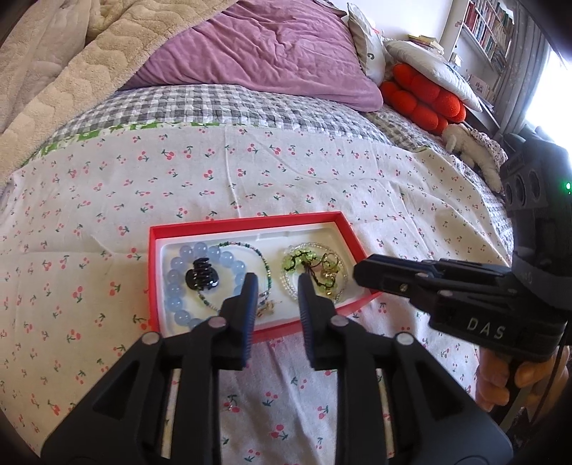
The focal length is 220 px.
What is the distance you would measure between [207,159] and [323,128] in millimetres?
233

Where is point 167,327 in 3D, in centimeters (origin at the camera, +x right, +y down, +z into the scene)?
(-7.3, 6.8, 12.4)

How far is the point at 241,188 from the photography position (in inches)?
10.73

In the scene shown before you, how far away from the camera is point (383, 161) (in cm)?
39.3

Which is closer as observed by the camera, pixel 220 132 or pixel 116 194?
pixel 116 194

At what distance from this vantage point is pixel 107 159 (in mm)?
226

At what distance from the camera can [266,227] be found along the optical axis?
0.641 ft

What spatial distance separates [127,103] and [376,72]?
78.9cm

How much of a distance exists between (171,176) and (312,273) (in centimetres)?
21.1

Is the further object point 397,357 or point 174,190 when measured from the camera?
point 174,190

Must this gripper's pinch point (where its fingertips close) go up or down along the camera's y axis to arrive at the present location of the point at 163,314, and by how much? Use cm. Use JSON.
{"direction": "down", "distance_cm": 2.6}

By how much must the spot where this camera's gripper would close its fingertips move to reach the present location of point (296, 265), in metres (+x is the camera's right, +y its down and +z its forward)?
(0.017, -0.001, 0.051)

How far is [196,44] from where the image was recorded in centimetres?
36.5

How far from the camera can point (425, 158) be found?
0.429 meters

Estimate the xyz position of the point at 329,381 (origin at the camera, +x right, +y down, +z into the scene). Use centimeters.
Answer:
(4.6, 13.7, 15.5)

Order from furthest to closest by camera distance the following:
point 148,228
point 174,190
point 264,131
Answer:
point 264,131, point 174,190, point 148,228

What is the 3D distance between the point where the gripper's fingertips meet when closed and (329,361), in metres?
0.069

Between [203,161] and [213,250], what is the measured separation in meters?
0.167

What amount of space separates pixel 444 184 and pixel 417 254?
0.265 m

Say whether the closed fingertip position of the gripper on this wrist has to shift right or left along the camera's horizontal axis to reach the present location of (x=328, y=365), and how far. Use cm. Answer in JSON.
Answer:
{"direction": "right", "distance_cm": 1.9}

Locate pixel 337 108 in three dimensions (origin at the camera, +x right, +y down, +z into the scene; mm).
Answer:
(158, -303, 499)

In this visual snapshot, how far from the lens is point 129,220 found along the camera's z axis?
19.4 cm

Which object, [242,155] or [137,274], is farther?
[242,155]

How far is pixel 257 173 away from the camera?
0.999 ft

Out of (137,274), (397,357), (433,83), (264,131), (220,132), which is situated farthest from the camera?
(433,83)

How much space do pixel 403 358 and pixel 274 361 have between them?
0.433 feet

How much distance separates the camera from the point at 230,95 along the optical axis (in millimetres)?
374
